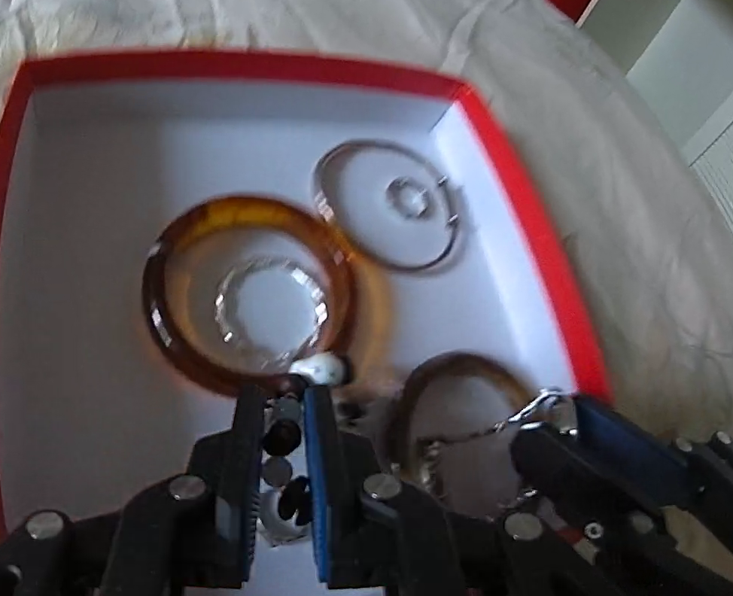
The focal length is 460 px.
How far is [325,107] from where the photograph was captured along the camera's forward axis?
0.651 ft

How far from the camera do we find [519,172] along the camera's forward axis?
19.3 cm

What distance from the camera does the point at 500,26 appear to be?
0.336 meters

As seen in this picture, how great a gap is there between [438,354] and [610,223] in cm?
16.4

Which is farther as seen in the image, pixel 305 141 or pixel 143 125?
pixel 305 141

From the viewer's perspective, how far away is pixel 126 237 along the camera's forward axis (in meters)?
0.147

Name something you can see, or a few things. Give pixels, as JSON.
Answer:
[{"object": "dark bangle", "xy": [450, 364]}, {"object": "silver bangle", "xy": [431, 260]}, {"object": "amber bangle", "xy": [179, 252]}]

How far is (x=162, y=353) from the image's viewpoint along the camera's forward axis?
13.8 cm

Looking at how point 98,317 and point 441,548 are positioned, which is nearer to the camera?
point 441,548

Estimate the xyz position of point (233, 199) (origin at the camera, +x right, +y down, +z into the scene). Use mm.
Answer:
(-48, -36, 160)

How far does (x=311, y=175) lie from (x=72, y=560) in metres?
0.168

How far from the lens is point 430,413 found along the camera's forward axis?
0.167m

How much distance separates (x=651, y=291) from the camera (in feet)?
0.820

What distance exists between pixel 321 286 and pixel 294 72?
0.092m

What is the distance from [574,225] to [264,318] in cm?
18.1

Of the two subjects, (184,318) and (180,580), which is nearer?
(180,580)

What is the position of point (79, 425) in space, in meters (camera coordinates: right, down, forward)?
(-0.086, 0.041, 0.118)

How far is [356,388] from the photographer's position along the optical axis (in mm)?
159
